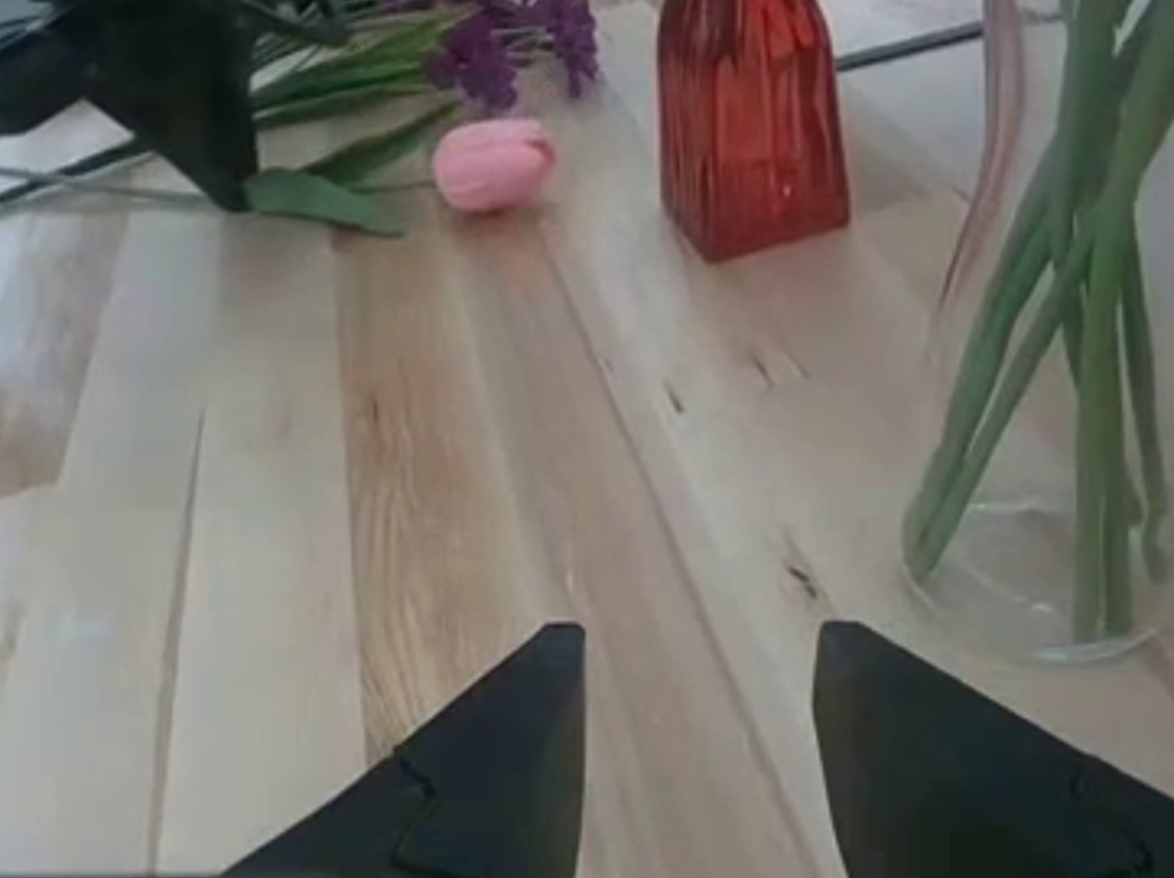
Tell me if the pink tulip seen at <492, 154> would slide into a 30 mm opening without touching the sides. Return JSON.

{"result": false}

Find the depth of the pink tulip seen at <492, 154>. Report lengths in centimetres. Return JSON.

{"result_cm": 38.7}

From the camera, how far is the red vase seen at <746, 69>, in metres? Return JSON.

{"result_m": 0.319}

